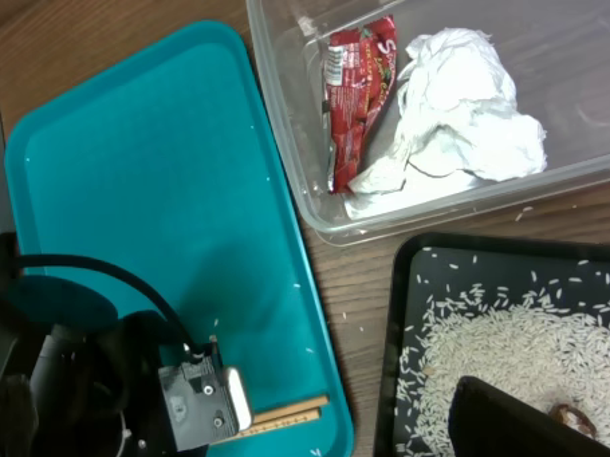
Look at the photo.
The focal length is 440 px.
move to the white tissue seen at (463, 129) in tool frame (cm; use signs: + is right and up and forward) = (15.0, 1.7, 22.8)
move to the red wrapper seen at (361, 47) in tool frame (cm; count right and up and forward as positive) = (9.0, 6.7, 29.1)
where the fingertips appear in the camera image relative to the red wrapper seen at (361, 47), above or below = below
